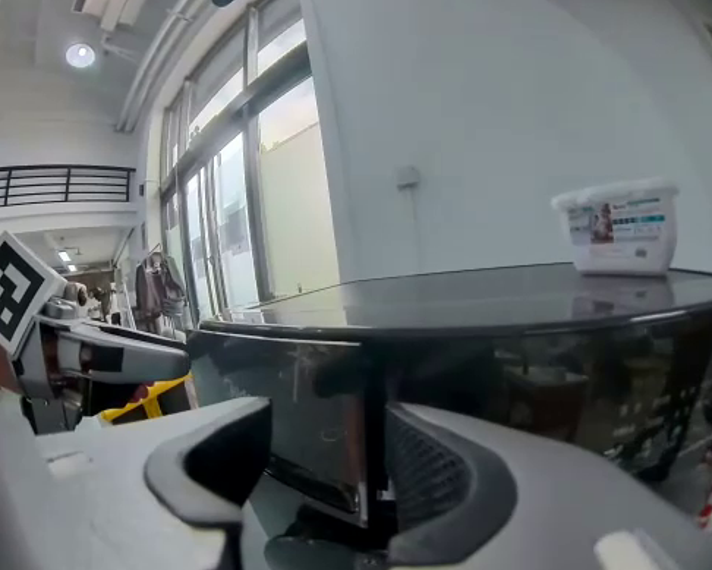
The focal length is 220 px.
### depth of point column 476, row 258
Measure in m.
0.782 meters

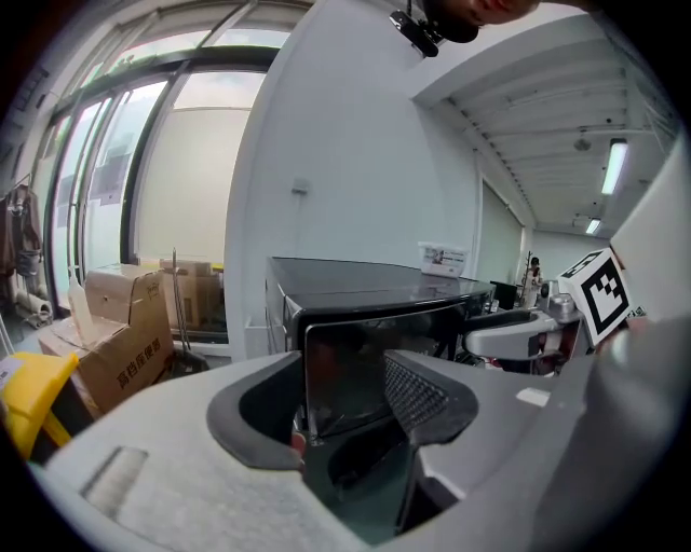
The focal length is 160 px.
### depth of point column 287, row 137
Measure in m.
0.719 meters

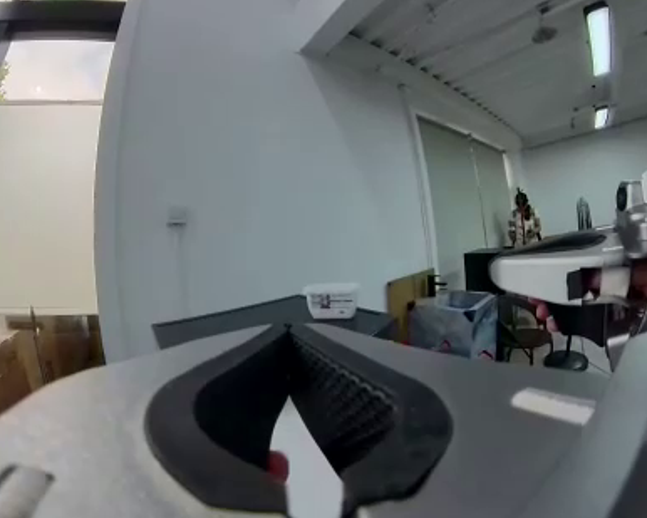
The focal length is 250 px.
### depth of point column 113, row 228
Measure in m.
0.846 meters

